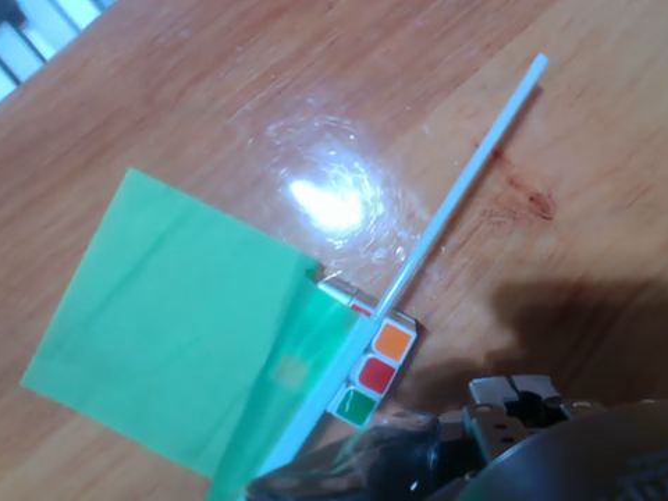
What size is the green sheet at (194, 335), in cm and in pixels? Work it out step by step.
Actual size ≈ 13.7 cm
Edges: (141, 443), (249, 227)
Apparent size = sqrt((249 - 141)^2 + (443 - 227)^2) = 241 px
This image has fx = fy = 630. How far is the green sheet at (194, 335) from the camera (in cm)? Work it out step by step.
Distance = focal length * actual size / apparent size = 630 * 13.7 / 241 = 35.8 cm
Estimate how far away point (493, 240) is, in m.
0.36
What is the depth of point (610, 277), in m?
0.36
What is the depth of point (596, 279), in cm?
36.2
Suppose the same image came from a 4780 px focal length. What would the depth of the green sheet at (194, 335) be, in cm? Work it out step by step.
Distance = focal length * actual size / apparent size = 4780 * 13.7 / 241 = 271.7 cm
